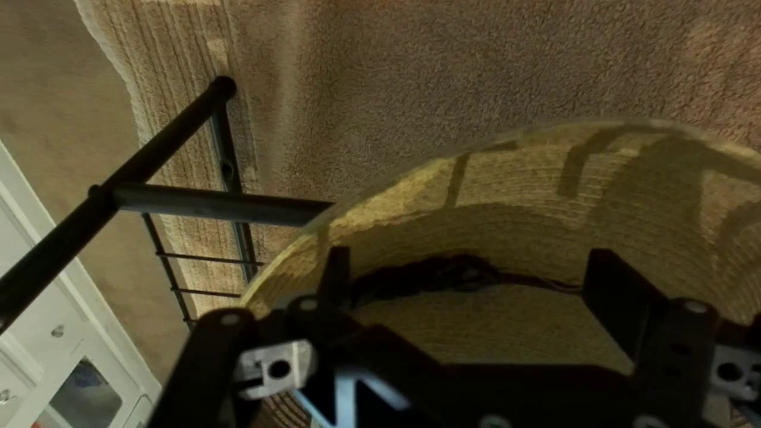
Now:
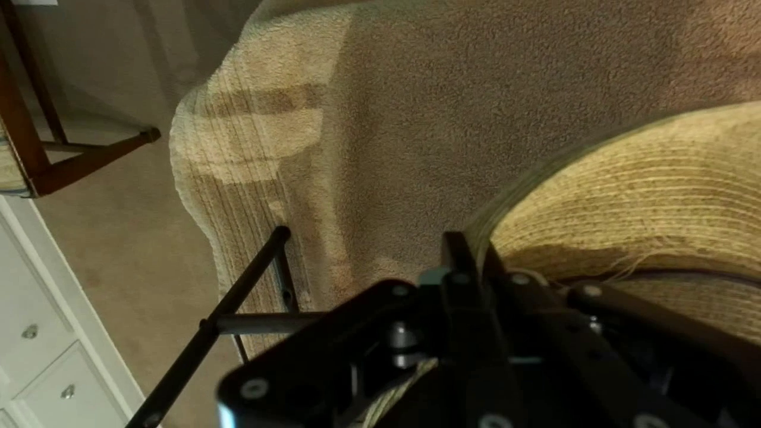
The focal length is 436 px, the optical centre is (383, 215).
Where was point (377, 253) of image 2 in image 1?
[347, 131]
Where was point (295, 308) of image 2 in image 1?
[236, 187]
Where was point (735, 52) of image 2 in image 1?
out of view
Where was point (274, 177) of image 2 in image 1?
[217, 2]
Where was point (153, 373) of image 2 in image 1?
hidden
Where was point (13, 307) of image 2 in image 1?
out of view
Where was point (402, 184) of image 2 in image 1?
[393, 40]
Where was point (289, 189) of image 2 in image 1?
[237, 24]
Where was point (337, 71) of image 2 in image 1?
out of view
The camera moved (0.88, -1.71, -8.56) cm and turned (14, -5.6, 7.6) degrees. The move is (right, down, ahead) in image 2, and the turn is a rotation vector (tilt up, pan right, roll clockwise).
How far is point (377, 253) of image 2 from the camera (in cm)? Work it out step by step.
In image 1: (347, 131)
Lens distortion: small
Corrected for the turn = (347, 131) rotated by (-14, 5.6, -7.6) degrees = (386, 241)
Parallax in y = 241 - 253 = -12 px
Pixels from centre = 241 - 215 = 26 px
Depth = (focal length · move down - pixels from centre · move ahead) / parallax = (436 · (-1.71) - 26 · (-8.56)) / (-12) = (-745.56 - (-222.56)) / (-12) = -523 / (-12) = 43.6 cm
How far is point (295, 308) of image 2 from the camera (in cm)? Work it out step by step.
In image 1: (236, 187)
Lens distortion: small
Corrected for the turn = (236, 187) rotated by (-14, 5.6, -7.6) degrees = (285, 310)
Parallax in x = 285 - 295 = -10 px
Pixels from centre = 285 - 383 = -98 px
Depth = (focal length · move right - pixels from centre · move ahead) / parallax = (436 · 0.88 - (-98) · (-8.56)) / (-10) = (383.68 - 838.88) / (-10) = -455.2 / (-10) = 45.5 cm
